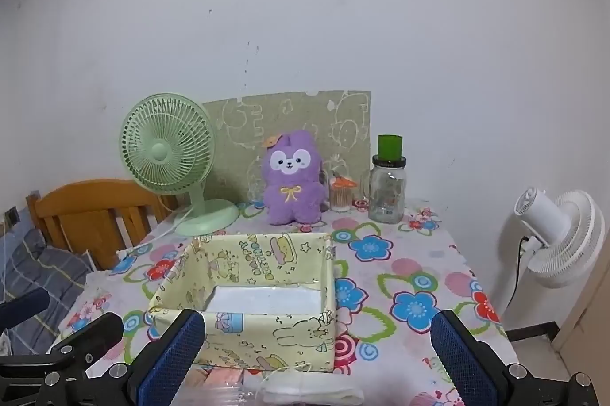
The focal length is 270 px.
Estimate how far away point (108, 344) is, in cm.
10.6
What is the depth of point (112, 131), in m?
0.634
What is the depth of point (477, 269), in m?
0.797
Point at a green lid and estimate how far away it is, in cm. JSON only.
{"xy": [390, 147], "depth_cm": 51.7}
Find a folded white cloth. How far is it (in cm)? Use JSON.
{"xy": [315, 392], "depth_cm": 21.5}
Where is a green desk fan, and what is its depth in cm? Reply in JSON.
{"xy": [169, 157], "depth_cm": 45.3}
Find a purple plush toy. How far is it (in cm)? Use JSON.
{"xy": [291, 179], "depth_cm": 57.8}
